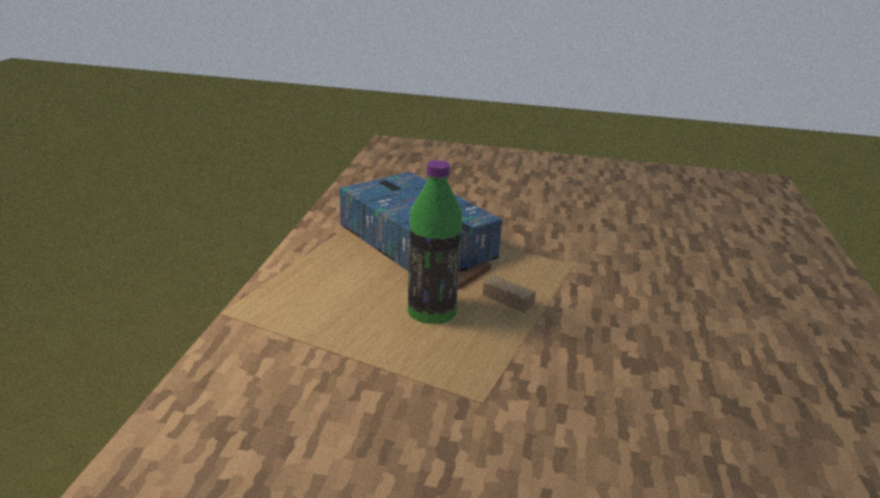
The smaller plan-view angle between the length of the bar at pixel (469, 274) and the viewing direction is 37°.
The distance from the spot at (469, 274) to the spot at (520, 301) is 11 centimeters.
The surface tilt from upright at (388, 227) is 0°.
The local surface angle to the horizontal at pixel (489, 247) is 90°.
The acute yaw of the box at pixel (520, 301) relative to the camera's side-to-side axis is 38°.
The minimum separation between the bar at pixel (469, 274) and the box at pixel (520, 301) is 4 centimeters.
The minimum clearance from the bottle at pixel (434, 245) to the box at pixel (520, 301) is 5 centimeters.
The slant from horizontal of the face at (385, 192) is 0°.
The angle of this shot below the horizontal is 27°.
